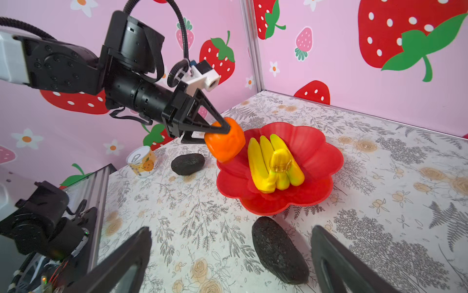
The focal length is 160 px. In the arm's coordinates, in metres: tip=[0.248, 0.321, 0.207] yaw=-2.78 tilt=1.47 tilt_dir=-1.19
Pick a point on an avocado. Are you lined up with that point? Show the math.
Avocado: pixel (281, 259)
Spot straight below the gripper: below the picture
Error right in the picture ≈ 0.032 m
Error up in the picture ≈ 0.049 m
Picture right, in the arm's axes = (cos(yaw), sin(yaw)) = (cos(-2.78), sin(-2.78)) = (-0.935, -0.354)
Picture up, in the arm's axes = (-sin(yaw), cos(yaw)) = (0.354, -0.935)
Move = error right × picture right + error up × picture up = 0.032 × (-0.935, -0.354) + 0.049 × (0.354, -0.935) = (-0.013, -0.057) m
Target = tip + move = (0.248, 0.321) + (-0.013, -0.057) = (0.235, 0.264) m
Distance to move = √((-0.013)² + (-0.057)²) = 0.058 m
Lined up (within 0.02 m)? 0.058 ≥ 0.02, so no
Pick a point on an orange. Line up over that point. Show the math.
Orange: pixel (225, 145)
Spot straight below the gripper: below the picture
Error right in the picture ≈ -0.019 m
Error up in the picture ≈ 0.170 m
Picture right, in the arm's axes = (cos(yaw), sin(yaw)) = (cos(-2.78), sin(-2.78)) = (-0.935, -0.354)
Picture up, in the arm's axes = (-sin(yaw), cos(yaw)) = (0.354, -0.935)
Move = error right × picture right + error up × picture up = -0.019 × (-0.935, -0.354) + 0.170 × (0.354, -0.935) = (0.078, -0.152) m
Target = tip + move = (0.248, 0.321) + (0.078, -0.152) = (0.326, 0.169) m
Distance to move = √(0.078² + (-0.152)²) = 0.171 m
Lined up already (within 0.02 m)? 0.171 ≥ 0.02, so no
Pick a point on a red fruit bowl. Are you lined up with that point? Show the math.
Red fruit bowl: pixel (317, 157)
Spot straight below the gripper: below the picture
Error right in the picture ≈ 0.155 m
Error up in the picture ≈ 0.225 m
Picture right, in the arm's axes = (cos(yaw), sin(yaw)) = (cos(-2.78), sin(-2.78)) = (-0.935, -0.354)
Picture up, in the arm's axes = (-sin(yaw), cos(yaw)) = (0.354, -0.935)
Move = error right × picture right + error up × picture up = 0.155 × (-0.935, -0.354) + 0.225 × (0.354, -0.935) = (-0.065, -0.265) m
Target = tip + move = (0.248, 0.321) + (-0.065, -0.265) = (0.183, 0.056) m
Distance to move = √((-0.065)² + (-0.265)²) = 0.273 m
Lined up (within 0.02 m)? 0.273 ≥ 0.02, so no
